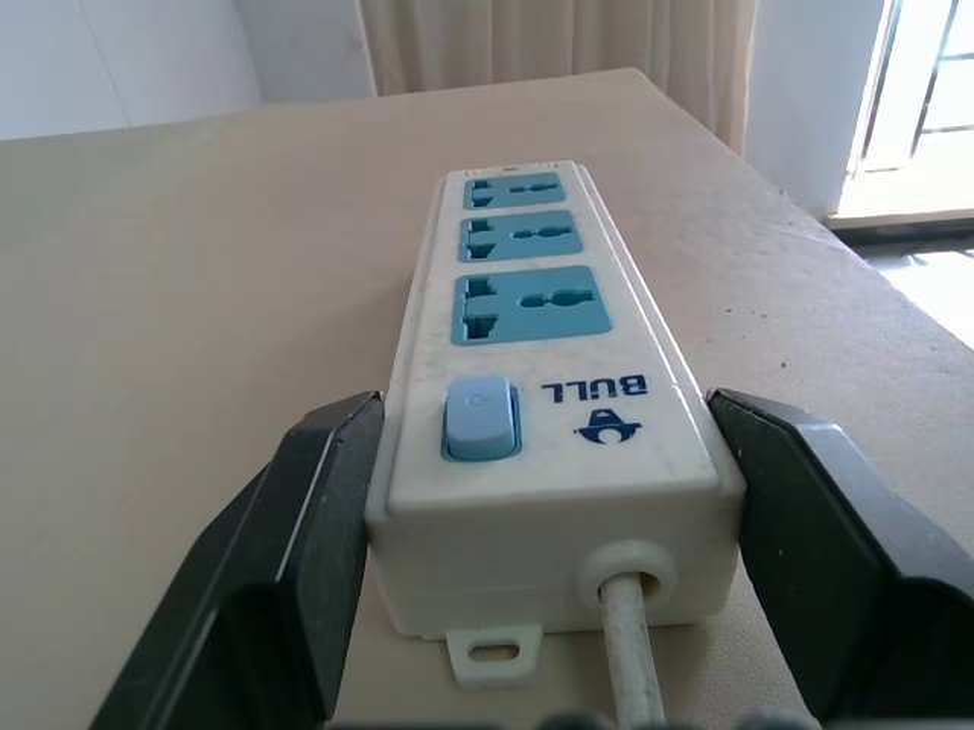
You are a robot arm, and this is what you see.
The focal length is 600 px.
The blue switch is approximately 1.2 centimetres in width.
